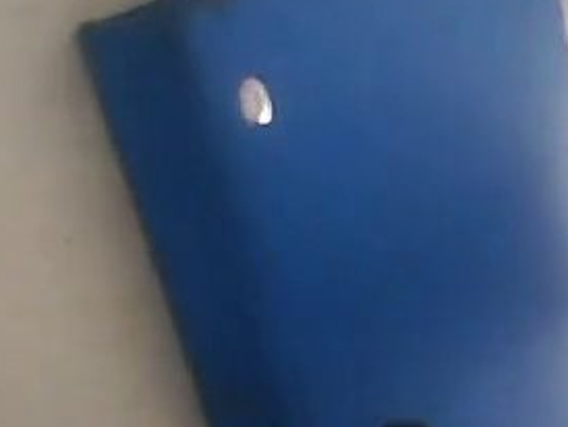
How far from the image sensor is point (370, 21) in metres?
0.190

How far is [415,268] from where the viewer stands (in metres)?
0.199

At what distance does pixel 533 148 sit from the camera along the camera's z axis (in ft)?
0.805

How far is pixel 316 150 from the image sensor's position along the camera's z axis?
0.570 feet

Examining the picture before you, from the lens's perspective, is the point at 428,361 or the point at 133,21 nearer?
the point at 133,21

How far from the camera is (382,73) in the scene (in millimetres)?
192

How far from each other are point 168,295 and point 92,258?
0.016m

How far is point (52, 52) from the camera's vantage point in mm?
157

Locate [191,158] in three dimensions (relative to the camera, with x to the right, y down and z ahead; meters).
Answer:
(-0.014, -0.008, 0.156)

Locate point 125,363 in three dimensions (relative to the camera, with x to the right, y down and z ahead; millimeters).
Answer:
(-26, 25, 165)

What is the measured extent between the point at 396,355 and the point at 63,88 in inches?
3.14

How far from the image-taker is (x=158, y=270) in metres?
0.169

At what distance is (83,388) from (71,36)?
56 mm

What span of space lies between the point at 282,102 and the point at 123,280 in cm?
3.9

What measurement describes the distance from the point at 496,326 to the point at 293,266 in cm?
7.6

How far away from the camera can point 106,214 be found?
0.163 meters

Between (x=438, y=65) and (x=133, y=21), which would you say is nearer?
(x=133, y=21)

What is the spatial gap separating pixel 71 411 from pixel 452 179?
0.314 feet

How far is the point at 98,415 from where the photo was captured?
0.160 meters

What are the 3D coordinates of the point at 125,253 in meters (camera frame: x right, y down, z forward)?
(-0.026, 0.007, 0.166)
